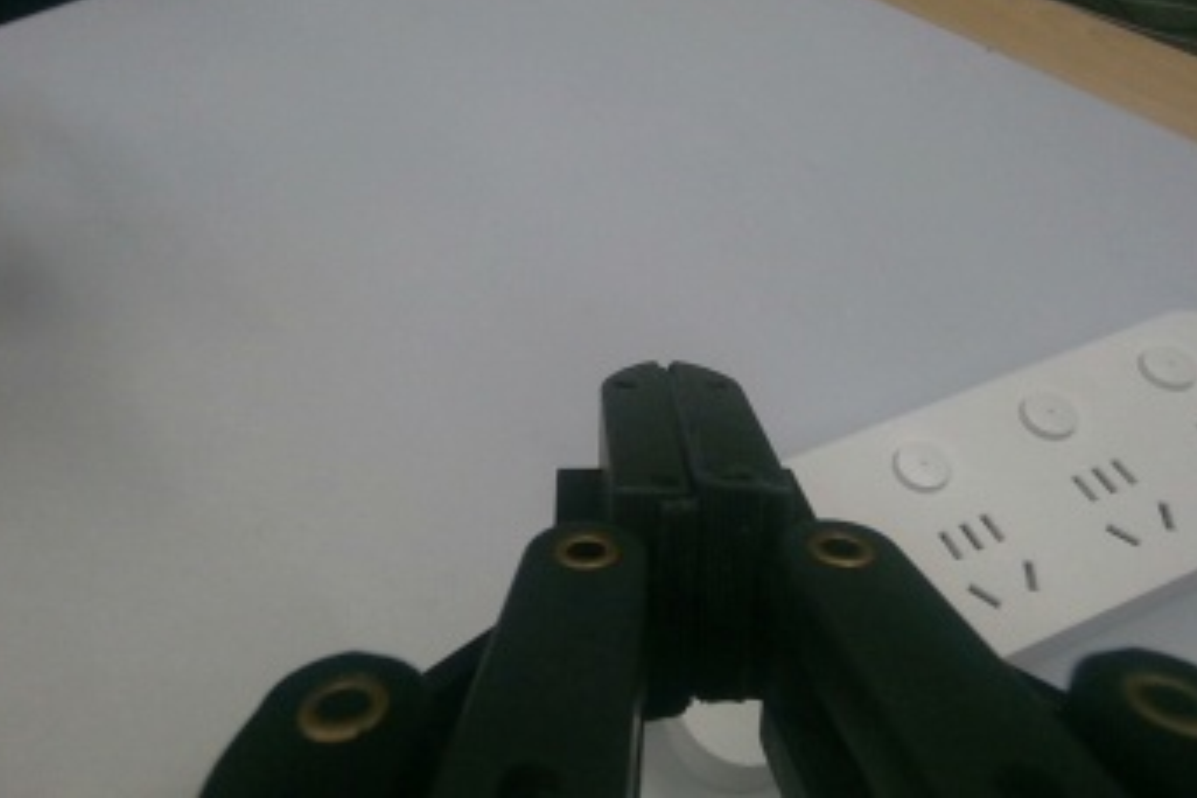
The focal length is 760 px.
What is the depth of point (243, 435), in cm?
26.3
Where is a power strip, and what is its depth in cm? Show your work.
Location: (1090, 481)
Opposite edges: (1032, 370), (1123, 608)
Apparent span = √((1123 − 1032)² + (608 − 370)²) = 255 px
True span ≈ 7.0 cm
Depth = focal length × true span ÷ apparent span = 760 × 7.0 ÷ 255 = 20.9 cm
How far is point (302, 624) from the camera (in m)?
0.223
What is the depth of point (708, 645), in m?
0.074
